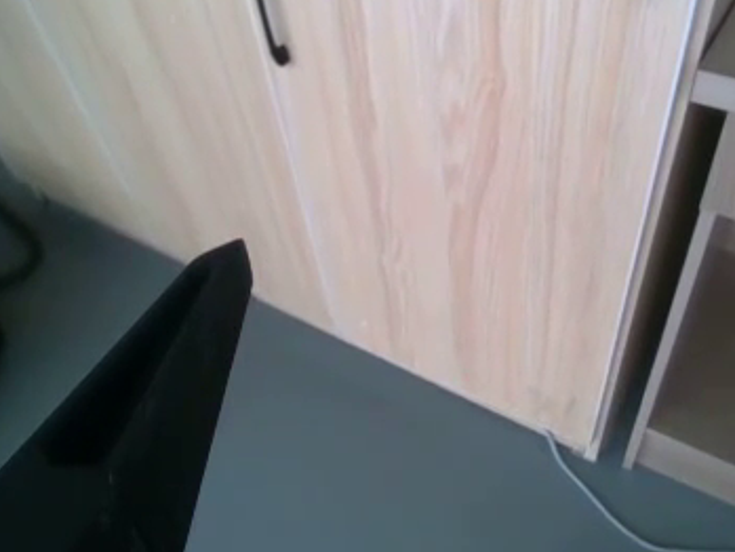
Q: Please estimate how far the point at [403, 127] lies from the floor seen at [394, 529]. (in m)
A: 0.534 m
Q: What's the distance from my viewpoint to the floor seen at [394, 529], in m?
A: 0.905 m
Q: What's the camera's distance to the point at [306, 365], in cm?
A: 105.8 cm
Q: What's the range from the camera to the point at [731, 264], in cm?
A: 98.6 cm
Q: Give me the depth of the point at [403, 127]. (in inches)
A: 25.8 in
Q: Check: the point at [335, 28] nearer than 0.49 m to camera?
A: no
